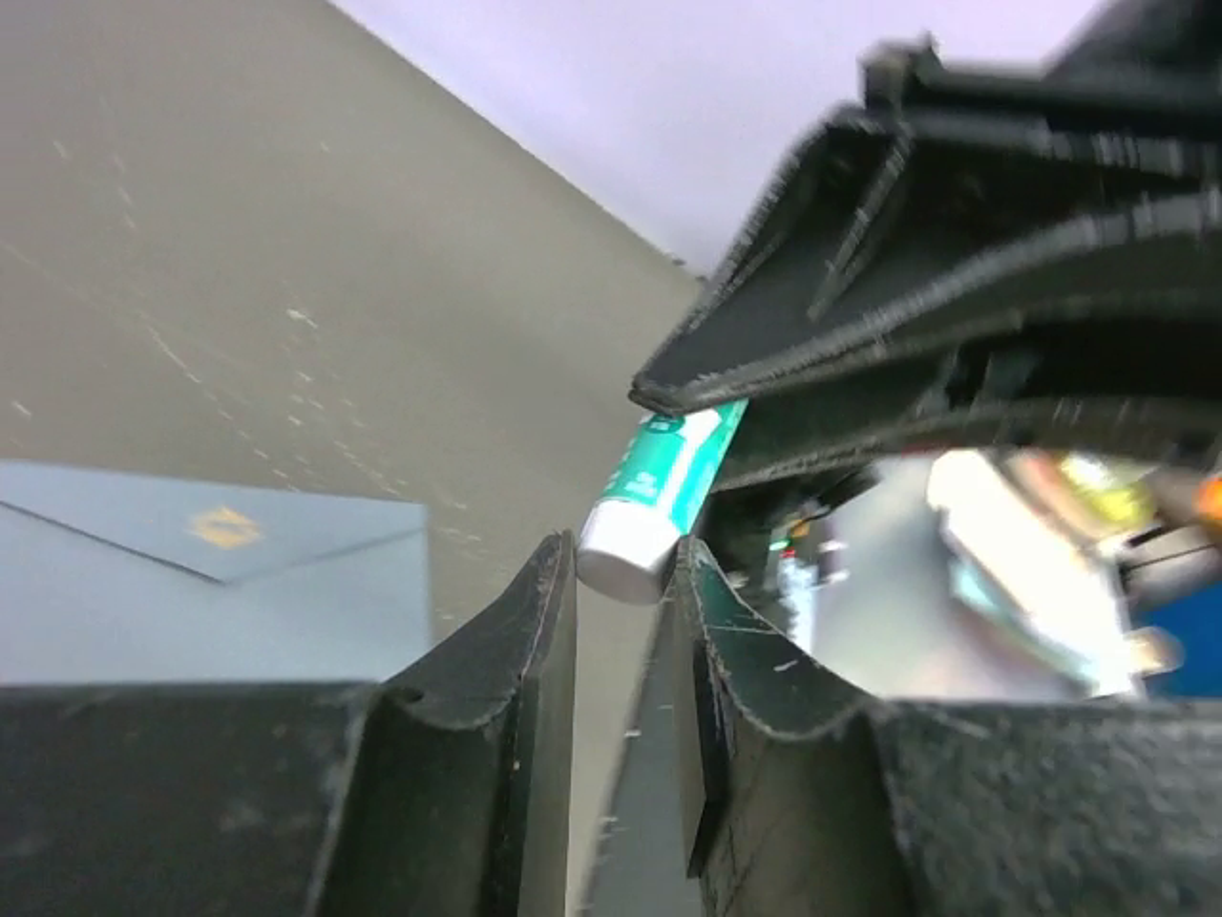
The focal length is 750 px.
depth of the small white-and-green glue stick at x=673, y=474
approximately 144mm

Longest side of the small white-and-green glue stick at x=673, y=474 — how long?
approximately 40mm

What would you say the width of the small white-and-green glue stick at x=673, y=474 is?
approximately 18mm

